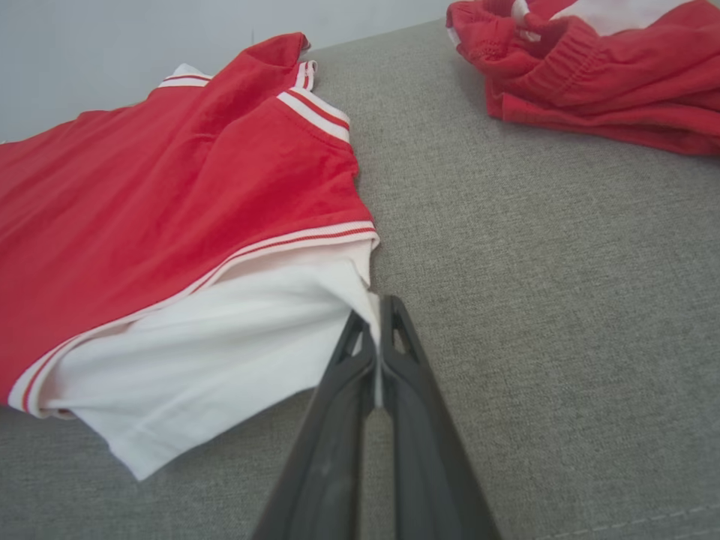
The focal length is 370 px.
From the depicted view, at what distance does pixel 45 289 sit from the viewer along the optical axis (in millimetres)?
208

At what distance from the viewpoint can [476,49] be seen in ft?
0.611

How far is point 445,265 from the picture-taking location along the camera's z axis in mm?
157

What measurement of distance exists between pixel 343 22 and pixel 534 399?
0.589 m

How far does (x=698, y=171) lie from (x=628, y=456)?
135 mm

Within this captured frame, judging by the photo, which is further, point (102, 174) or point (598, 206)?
point (102, 174)

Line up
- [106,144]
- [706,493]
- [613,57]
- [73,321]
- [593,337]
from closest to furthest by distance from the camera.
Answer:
[706,493] → [593,337] → [613,57] → [73,321] → [106,144]

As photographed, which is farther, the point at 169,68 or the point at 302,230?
the point at 169,68

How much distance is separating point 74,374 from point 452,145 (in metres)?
0.203

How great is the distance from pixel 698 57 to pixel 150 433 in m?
0.269

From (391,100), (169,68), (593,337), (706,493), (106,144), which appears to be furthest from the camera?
(169,68)

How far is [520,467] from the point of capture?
0.108 metres

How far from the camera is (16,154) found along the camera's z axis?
1.103 feet

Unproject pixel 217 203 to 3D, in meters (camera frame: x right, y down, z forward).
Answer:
(-0.074, -0.035, 0.201)

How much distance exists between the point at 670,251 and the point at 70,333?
0.266m

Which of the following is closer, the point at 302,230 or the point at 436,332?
the point at 436,332

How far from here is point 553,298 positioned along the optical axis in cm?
13.5

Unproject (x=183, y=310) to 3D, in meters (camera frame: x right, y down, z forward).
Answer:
(-0.070, 0.016, 0.149)

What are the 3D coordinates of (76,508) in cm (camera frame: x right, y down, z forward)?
(-11.2, 9.4, 14.0)

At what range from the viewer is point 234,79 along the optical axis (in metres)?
0.276

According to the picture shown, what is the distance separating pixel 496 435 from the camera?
115 mm

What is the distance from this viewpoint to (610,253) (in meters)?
0.139

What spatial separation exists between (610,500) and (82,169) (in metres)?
0.362
